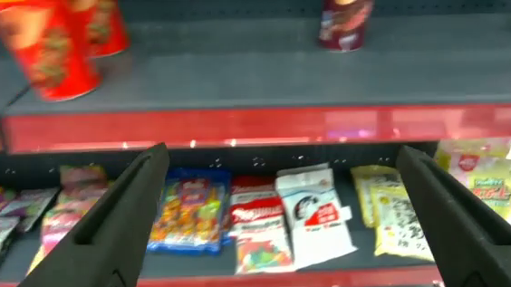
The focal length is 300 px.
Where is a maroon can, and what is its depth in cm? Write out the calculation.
Location: (344, 32)
Endpoints: (322, 21), (364, 27)
Apparent size = √((364 − 322)² + (27 − 21)²) = 42 px
True size ≈ 5.9 cm
Distance from the camera = focal length × true size ÷ apparent size = 300 × 5.9 ÷ 42 = 42.1 cm
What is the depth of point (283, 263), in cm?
63.3
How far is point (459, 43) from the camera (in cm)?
45.7
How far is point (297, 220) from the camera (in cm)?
67.1
